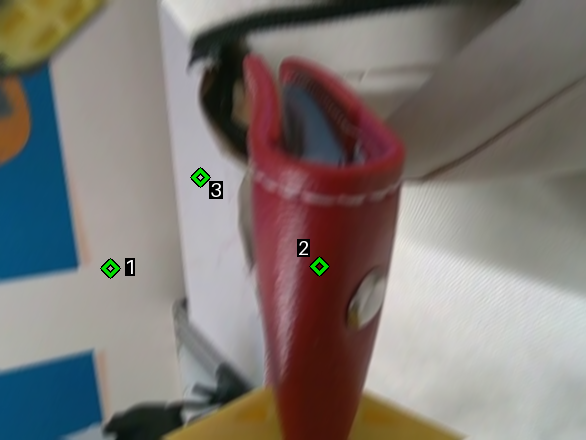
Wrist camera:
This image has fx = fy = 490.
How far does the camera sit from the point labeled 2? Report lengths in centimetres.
approx. 5.4cm

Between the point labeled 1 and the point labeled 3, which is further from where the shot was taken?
the point labeled 1

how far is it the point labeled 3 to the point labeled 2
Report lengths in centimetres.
approx. 51.8cm

